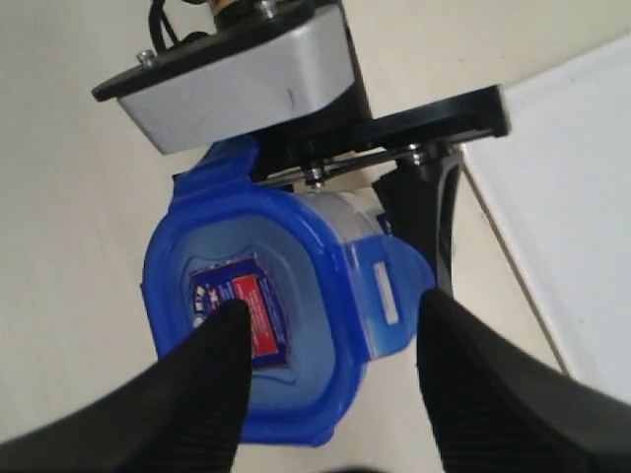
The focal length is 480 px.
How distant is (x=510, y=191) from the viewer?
322 mm

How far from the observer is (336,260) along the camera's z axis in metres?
0.148

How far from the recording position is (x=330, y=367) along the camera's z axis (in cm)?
14.9

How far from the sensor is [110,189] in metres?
0.341

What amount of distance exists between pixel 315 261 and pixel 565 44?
28.0cm

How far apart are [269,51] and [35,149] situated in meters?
0.279

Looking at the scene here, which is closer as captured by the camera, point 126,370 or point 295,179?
point 295,179

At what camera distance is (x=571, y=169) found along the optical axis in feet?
1.053

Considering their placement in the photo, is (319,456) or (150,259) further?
(319,456)

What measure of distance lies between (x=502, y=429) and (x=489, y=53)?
0.315m

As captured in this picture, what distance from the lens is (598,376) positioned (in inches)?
12.03

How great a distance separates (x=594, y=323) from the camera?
0.310 m

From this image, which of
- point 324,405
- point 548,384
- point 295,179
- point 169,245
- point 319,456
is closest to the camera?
point 548,384

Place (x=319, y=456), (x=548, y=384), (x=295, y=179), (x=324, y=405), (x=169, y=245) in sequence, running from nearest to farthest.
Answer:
(x=548, y=384)
(x=324, y=405)
(x=169, y=245)
(x=295, y=179)
(x=319, y=456)

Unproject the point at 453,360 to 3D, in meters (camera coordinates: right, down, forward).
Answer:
(0.026, 0.027, 0.091)

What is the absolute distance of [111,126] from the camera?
0.345 meters

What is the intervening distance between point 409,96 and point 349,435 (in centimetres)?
22.9

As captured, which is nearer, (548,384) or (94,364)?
(548,384)

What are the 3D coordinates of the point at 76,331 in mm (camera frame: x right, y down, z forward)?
(-163, 79, 335)

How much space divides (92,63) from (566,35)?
33.1cm

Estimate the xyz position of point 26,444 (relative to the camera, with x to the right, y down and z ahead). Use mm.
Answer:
(-33, 26, 57)

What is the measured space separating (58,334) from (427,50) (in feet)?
1.049

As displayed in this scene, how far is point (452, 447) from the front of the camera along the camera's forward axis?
0.305 feet
